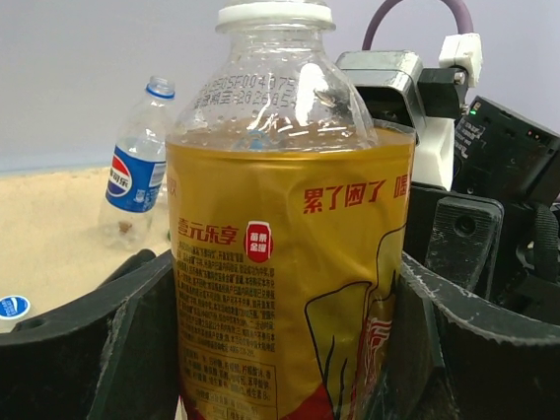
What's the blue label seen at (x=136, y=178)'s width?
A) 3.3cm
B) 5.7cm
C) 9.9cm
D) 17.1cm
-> B
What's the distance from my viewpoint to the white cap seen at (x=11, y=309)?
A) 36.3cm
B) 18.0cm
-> A
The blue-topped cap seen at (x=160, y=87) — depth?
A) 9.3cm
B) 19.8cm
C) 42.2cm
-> C
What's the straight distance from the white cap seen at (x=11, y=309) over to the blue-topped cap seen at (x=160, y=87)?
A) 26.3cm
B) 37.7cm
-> A
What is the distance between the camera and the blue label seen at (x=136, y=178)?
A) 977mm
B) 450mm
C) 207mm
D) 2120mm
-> B
